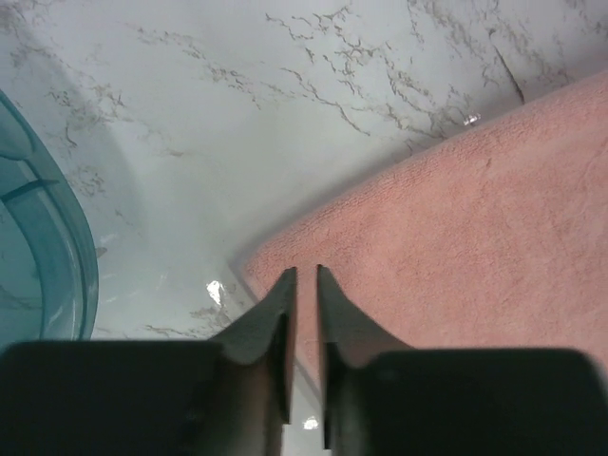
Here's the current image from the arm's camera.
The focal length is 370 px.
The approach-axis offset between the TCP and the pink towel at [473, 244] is 2.8 inches.
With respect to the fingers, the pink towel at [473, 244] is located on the right.
